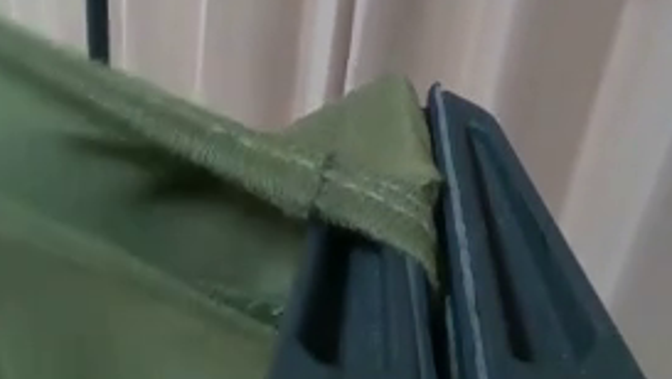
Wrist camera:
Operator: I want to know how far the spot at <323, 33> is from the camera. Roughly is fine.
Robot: 91 cm.
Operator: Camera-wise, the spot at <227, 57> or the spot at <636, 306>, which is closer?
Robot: The spot at <636, 306>.
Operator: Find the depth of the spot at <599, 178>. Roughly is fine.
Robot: 82 cm.
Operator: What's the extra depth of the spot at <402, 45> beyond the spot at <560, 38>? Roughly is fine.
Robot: 11 cm.
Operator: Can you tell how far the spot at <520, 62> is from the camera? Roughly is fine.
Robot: 76 cm.
